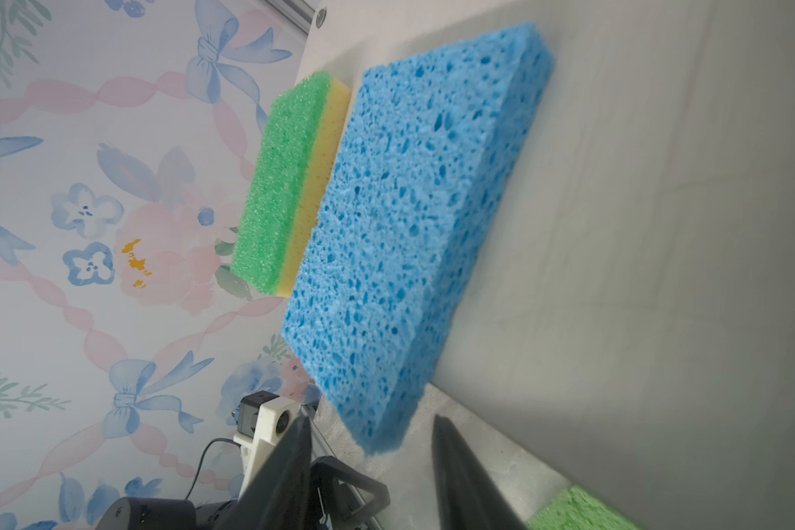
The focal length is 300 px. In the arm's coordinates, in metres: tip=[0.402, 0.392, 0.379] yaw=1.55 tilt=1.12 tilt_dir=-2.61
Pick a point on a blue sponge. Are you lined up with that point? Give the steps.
Blue sponge: at (445, 108)
Where the gripper would land if lowered straight down: (367, 434)
Gap right in the image ≈ 0.044 m
Gap up in the image ≈ 0.089 m
Image right, in the arm's axes = (cos(yaw), sin(yaw)) = (cos(1.55), sin(1.55)) = (0.021, 1.000)
Image up, in the arm's axes = (-sin(yaw), cos(yaw)) = (-1.000, 0.021)
Move = gap right × image right + gap up × image up = 0.044 × (0.021, 1.000) + 0.089 × (-1.000, 0.021) = (-0.088, 0.046) m
Target = tip + move = (0.402, 0.392) + (-0.088, 0.046) = (0.314, 0.438) m
Length of the move = √((-0.088)² + 0.046²) = 0.099 m
Lined up (within 0.02 m)? 0.099 ≥ 0.02, so no
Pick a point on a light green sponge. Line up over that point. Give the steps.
Light green sponge: at (576, 510)
Where the gripper would land if lowered straight down: (367, 434)
Gap right in the image ≈ -0.052 m (measured in the arm's xy plane; from this camera angle, the point appears right of the landing spot)
Gap up in the image ≈ -0.091 m
Image right, in the arm's axes = (cos(yaw), sin(yaw)) = (cos(1.55), sin(1.55)) = (0.021, 1.000)
Image up, in the arm's axes = (-sin(yaw), cos(yaw)) = (-1.000, 0.021)
Move = gap right × image right + gap up × image up = -0.052 × (0.021, 1.000) + (-0.091) × (-1.000, 0.021) = (0.090, -0.054) m
Target = tip + move = (0.402, 0.392) + (0.090, -0.054) = (0.492, 0.338) m
Length of the move = √(0.090² + (-0.054)²) = 0.105 m
Lined up before moving (within 0.02 m)? 0.105 ≥ 0.02, so no
